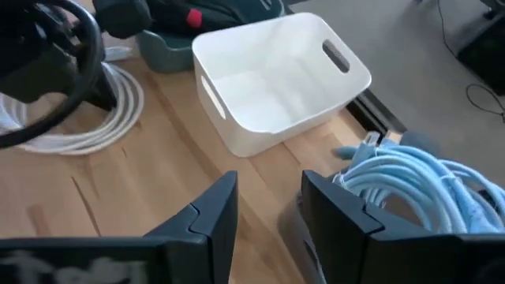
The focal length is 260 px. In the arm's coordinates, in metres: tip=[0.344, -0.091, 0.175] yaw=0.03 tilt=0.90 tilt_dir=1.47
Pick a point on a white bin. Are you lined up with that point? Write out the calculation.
White bin: pixel (276, 80)
Going straight down, the gripper lands at: (233, 247)
Offset right in the image ≈ 0.055 m
Offset up in the image ≈ 0.240 m
Image right, in the arm's axes = (cos(yaw), sin(yaw)) = (cos(0.03), sin(0.03)) = (1.000, 0.030)
Image up, in the arm's axes = (-sin(yaw), cos(yaw)) = (-0.030, 1.000)
Move = offset right × image right + offset up × image up = 0.055 × (1.000, 0.030) + 0.240 × (-0.030, 1.000) = (0.048, 0.242) m
New position = tip + move = (0.344, -0.091) + (0.048, 0.242) = (0.392, 0.151) m
Length of the move = √(0.048² + 0.242²) = 0.247 m
Lined up (within 0.02 m)? 0.247 ≥ 0.02, so no
